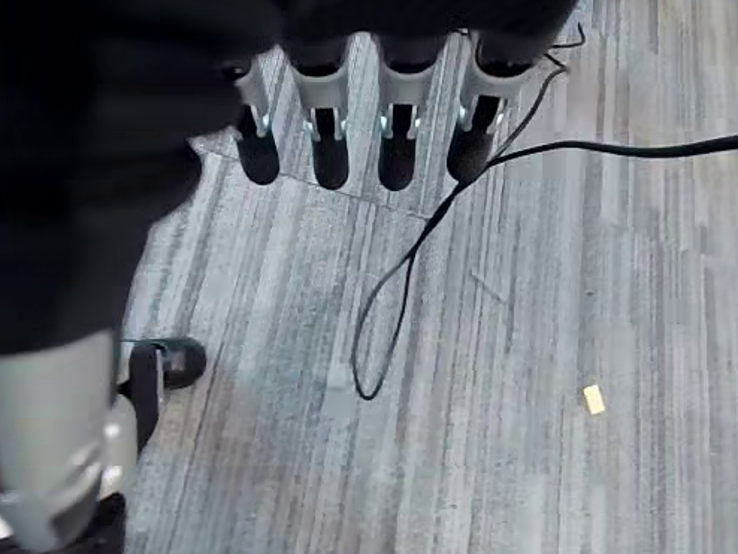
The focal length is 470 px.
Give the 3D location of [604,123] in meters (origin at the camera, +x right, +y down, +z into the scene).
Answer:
(0.440, -0.288, 0.859)

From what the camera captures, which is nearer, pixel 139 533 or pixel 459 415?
pixel 139 533

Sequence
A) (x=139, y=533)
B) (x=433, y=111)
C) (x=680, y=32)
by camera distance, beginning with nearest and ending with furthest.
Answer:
(x=139, y=533) < (x=433, y=111) < (x=680, y=32)

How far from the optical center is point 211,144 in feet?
2.178

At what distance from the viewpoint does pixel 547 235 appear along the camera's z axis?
0.755 meters

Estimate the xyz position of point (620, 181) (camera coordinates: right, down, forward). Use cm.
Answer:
(45.3, -17.2, 82.5)

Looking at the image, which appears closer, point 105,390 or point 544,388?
point 105,390

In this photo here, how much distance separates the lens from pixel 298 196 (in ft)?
2.200

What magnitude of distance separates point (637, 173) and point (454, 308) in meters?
0.464

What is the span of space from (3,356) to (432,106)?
780mm

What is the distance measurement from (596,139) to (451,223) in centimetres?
35.8

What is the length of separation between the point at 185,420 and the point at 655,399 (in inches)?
27.02

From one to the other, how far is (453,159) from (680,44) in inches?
44.08

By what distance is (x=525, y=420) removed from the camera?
65.9 cm

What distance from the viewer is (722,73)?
0.981 metres

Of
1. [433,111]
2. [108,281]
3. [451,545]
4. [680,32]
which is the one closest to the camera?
[108,281]

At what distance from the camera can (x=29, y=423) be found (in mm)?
77

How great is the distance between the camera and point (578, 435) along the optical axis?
0.675 m

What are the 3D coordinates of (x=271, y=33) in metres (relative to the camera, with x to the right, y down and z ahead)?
(-0.013, -0.032, 0.063)

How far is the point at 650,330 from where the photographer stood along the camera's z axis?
75.5 cm

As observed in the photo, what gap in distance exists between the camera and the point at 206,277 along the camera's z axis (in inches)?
24.01

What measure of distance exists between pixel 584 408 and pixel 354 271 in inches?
15.76

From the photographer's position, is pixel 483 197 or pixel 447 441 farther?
pixel 483 197
